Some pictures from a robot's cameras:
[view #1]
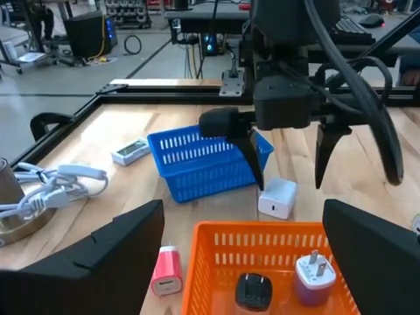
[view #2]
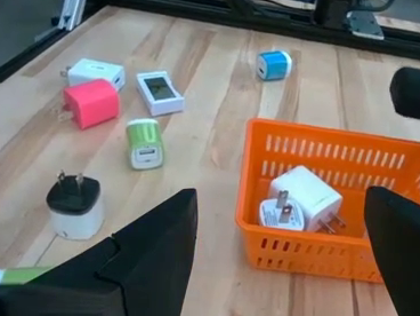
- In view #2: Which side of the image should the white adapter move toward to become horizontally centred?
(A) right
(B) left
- B
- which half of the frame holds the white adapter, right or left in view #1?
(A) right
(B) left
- A
